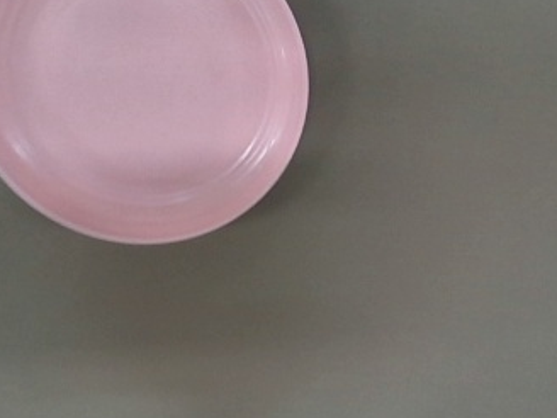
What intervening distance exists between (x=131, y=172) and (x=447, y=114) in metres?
0.206

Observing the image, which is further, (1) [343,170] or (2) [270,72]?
(1) [343,170]

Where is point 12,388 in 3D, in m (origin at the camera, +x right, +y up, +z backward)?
(-0.207, -0.139, -0.500)

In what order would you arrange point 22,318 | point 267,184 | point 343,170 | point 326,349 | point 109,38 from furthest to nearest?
point 326,349
point 22,318
point 343,170
point 267,184
point 109,38

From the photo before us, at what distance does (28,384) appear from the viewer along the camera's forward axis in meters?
0.499

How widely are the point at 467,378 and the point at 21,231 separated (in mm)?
364

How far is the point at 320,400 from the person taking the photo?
0.533 metres

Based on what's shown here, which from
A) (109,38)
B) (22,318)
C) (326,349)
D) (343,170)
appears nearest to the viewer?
(109,38)

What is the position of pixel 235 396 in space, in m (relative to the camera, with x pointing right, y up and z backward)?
(-0.035, -0.151, -0.524)

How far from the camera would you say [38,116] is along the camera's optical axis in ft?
1.306

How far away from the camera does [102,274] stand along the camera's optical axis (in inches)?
18.13

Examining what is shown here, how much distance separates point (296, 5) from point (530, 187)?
20.6cm

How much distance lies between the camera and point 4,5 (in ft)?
1.180

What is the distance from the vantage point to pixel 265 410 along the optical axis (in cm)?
53.4

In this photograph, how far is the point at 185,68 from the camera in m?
0.396

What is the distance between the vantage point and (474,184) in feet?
1.490

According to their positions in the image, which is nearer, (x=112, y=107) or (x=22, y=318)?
(x=112, y=107)

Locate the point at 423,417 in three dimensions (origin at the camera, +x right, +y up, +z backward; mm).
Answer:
(122, -176, -553)

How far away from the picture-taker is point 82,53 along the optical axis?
1.268 ft

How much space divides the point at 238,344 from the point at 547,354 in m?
0.251

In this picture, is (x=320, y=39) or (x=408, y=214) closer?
(x=320, y=39)

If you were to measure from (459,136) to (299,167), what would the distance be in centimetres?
10.6

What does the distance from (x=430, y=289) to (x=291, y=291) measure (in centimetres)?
10.4
